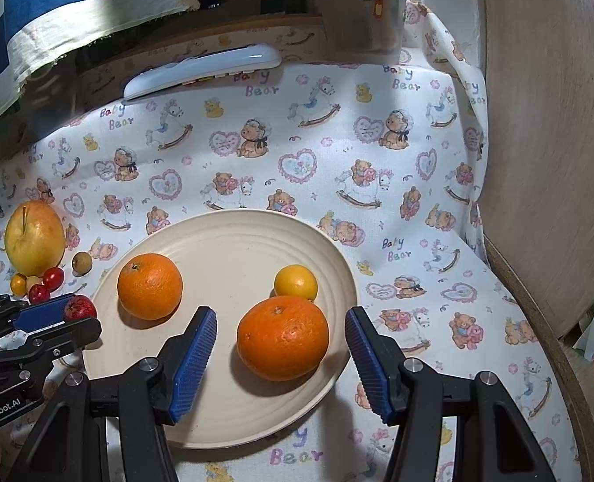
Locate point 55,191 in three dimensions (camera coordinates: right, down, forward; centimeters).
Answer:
(-28.0, -5.8, 21.7)

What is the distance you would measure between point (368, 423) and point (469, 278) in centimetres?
16.6

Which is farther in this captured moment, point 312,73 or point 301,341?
point 312,73

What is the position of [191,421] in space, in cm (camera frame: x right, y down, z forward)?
(-5.7, 10.1, 11.7)

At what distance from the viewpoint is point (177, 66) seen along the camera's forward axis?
16.9 cm

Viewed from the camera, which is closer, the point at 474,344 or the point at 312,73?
the point at 474,344

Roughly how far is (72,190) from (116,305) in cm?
16.2

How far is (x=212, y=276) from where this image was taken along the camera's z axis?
0.204 m

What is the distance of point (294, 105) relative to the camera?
0.689ft

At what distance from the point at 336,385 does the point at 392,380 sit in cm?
8.6

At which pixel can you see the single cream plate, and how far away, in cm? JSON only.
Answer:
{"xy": [237, 424], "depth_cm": 11.5}

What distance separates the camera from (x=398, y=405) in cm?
6.2

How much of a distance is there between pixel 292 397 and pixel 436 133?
0.256 meters

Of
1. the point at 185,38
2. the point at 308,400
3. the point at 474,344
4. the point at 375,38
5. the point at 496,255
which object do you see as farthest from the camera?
the point at 185,38

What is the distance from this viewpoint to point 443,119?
0.222m

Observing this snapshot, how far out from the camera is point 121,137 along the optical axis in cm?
19.9

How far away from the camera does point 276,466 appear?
0.341 feet

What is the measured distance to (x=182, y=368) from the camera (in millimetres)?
73
